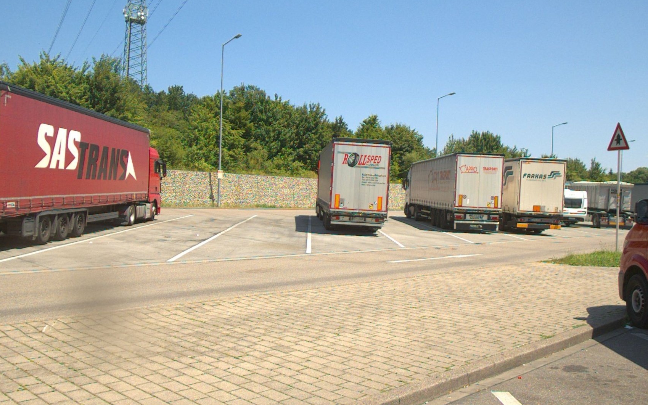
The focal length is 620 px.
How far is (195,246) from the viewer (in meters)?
19.0

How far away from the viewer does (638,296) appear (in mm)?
8341

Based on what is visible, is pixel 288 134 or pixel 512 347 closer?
pixel 512 347

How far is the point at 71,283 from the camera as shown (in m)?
11.0

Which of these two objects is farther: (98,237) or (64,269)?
(98,237)

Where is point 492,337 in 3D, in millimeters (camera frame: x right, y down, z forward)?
(1880, 1432, 6854)

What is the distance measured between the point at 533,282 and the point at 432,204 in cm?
2654

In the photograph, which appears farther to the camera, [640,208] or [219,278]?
[219,278]

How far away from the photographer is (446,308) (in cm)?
847

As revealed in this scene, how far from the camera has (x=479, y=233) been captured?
105 feet

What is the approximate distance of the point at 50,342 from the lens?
19.3 feet

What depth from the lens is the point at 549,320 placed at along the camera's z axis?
7783 mm

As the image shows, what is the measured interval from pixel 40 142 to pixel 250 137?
130 ft

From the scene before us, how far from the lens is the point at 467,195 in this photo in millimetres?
32178

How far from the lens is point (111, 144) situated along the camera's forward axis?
22704 millimetres

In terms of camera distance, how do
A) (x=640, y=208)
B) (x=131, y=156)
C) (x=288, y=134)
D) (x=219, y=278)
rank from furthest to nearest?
(x=288, y=134) → (x=131, y=156) → (x=219, y=278) → (x=640, y=208)

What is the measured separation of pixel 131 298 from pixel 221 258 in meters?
7.35

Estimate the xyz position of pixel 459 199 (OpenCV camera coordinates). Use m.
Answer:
(7.06, -0.14, 32.20)

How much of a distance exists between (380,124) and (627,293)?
63.2m

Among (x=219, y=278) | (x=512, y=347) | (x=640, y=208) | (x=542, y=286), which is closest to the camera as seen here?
(x=512, y=347)

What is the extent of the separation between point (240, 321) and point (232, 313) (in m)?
0.38

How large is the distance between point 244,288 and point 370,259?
6682mm

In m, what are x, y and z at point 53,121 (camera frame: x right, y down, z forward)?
(-7.74, -2.21, 17.58)
